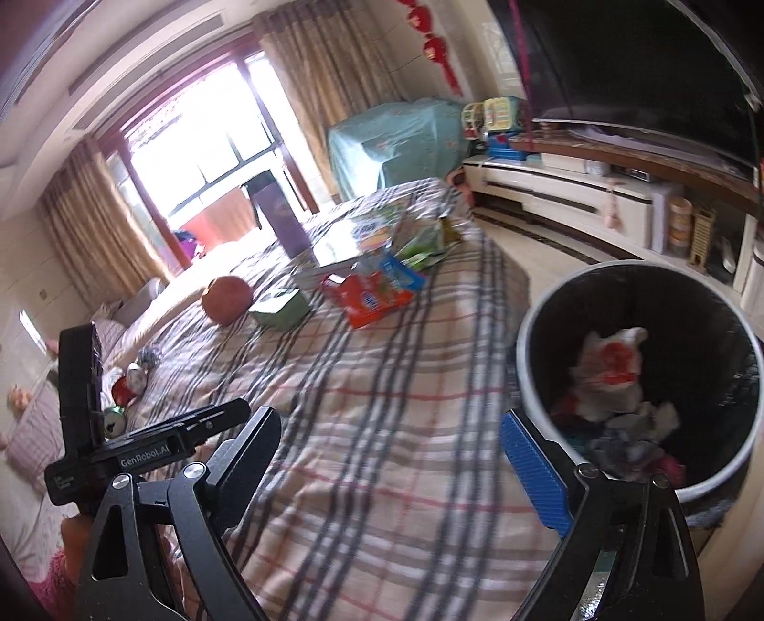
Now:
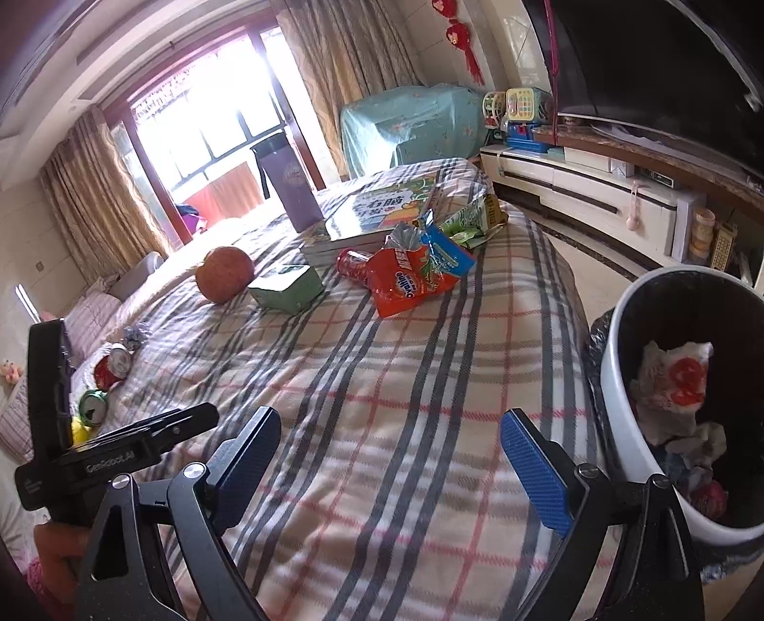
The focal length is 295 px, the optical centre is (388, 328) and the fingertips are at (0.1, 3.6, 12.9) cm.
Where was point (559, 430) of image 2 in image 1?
[478, 404]
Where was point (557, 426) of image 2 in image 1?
[477, 401]
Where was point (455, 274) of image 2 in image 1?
[411, 290]
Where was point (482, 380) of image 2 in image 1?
[425, 371]
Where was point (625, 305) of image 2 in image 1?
[545, 302]
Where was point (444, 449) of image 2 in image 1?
[394, 422]
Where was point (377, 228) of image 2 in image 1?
[354, 253]
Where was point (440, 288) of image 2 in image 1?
[399, 302]
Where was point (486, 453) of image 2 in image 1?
[425, 424]
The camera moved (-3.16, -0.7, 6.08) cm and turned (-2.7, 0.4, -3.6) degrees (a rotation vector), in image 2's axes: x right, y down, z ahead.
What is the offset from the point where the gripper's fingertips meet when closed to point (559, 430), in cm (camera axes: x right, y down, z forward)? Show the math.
In image 1: (478, 404)
Lens distortion: too large to triangulate
Depth by eye ≈ 12.3 cm
Right of the camera ≈ 8.6 cm
Down from the camera ≈ 5.1 cm
From the fingertips = (right, down, depth) − fingertips = (8.6, 5.1, 12.3) − (0.1, 3.6, 12.9) = (8.5, 1.5, -0.6) cm
If I closed now, would that point be between the fingertips? no
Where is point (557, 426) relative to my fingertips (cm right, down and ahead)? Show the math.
In image 1: (477, 401)
Lens distortion: too large to triangulate
Depth by eye ≈ 12.5 cm
Right of the camera ≈ 8.6 cm
Down from the camera ≈ 5.0 cm
From the fingertips = (right, down, depth) − fingertips = (8.6, 5.0, 12.5) − (0.1, 3.6, 12.9) = (8.5, 1.4, -0.4) cm
If I closed now, would that point be between the fingertips? no
